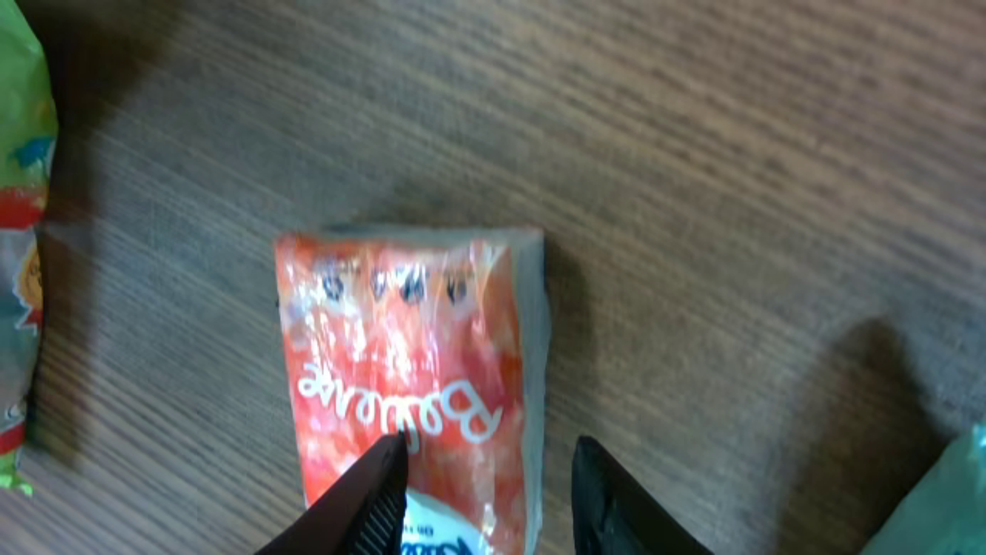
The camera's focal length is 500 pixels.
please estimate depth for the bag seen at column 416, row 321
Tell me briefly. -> Estimated at 3.5 inches.
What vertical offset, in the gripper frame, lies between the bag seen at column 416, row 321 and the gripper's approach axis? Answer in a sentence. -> Nudge it 1.1 inches up.
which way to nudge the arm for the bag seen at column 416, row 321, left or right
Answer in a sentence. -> I'm going with left.
